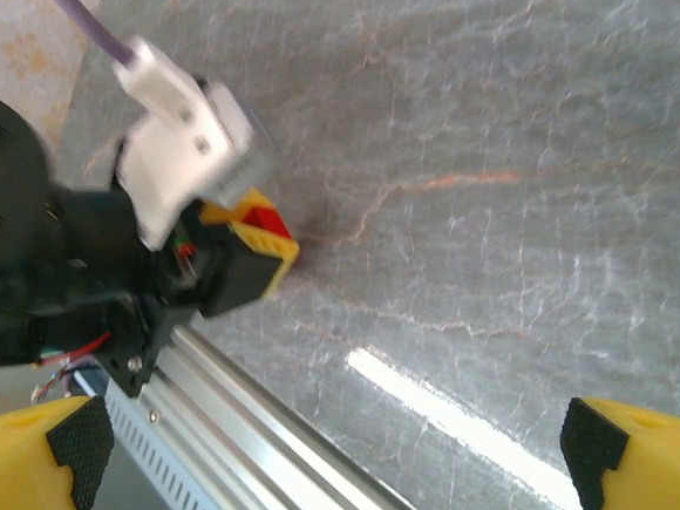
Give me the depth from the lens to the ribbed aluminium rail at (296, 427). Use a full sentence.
From where the picture was taken, the ribbed aluminium rail at (296, 427) is about 0.315 metres away.
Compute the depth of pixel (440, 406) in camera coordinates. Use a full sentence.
The z-distance from the camera to pixel (440, 406) is 0.257 metres.
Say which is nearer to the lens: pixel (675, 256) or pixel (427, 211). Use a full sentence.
Looking at pixel (675, 256) and pixel (427, 211), what sits nearer the lens is pixel (675, 256).
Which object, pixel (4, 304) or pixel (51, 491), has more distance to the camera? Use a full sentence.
Of the two, pixel (4, 304) and pixel (51, 491), the farther is pixel (4, 304).
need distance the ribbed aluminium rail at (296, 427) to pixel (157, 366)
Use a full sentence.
The Euclidean distance from the ribbed aluminium rail at (296, 427) to pixel (157, 366) measures 0.171 metres.
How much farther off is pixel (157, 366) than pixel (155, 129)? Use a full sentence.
The distance from the camera to pixel (157, 366) exceeds that to pixel (155, 129) by 0.208 metres.
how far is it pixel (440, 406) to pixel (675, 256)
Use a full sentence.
The distance separating pixel (440, 406) and pixel (675, 256) is roughly 0.136 metres.
